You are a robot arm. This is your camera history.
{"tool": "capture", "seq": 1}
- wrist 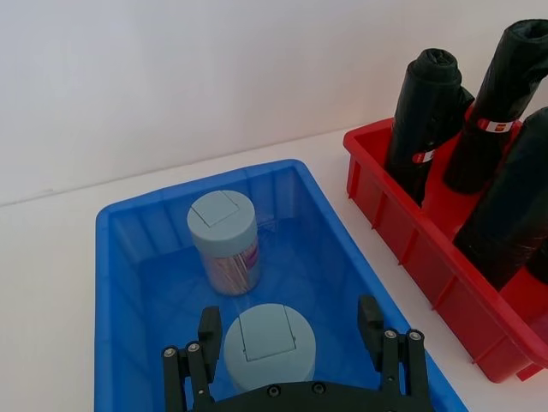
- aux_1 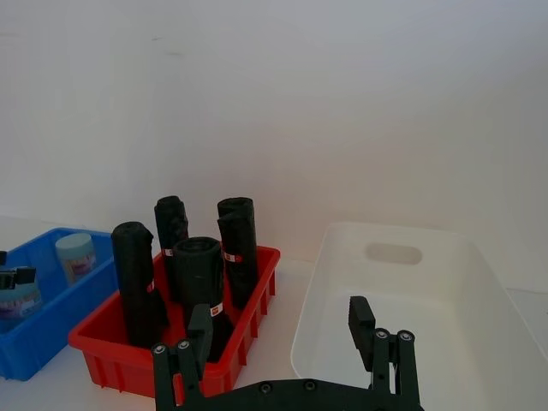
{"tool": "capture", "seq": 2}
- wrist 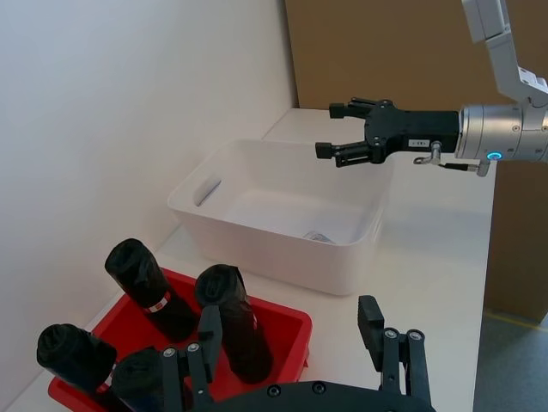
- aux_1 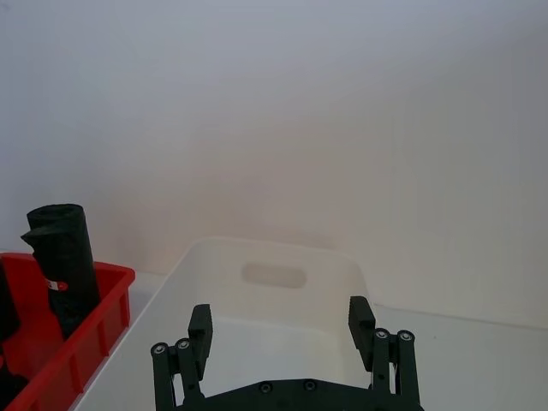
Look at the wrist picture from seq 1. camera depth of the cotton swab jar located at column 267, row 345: 17.3 centimeters.
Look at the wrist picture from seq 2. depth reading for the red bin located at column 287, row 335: 39.3 centimeters.
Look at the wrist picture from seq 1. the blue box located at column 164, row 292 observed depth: 28.7 centimeters.
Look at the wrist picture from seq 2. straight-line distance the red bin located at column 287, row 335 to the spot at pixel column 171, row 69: 44.3 centimeters.
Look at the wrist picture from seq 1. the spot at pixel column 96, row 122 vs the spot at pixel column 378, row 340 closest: The spot at pixel column 378, row 340.
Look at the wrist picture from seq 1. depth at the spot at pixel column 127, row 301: 24.2 centimeters.
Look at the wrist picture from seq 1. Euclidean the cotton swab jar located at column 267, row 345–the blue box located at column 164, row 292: 14.7 centimeters.
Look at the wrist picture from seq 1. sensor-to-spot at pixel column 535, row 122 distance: 17.4 centimeters.
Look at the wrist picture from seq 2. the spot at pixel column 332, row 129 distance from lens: 79.9 centimeters.
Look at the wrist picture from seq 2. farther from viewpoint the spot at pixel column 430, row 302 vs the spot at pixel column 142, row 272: The spot at pixel column 430, row 302.
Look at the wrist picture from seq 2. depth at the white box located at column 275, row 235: 40.8 centimeters.
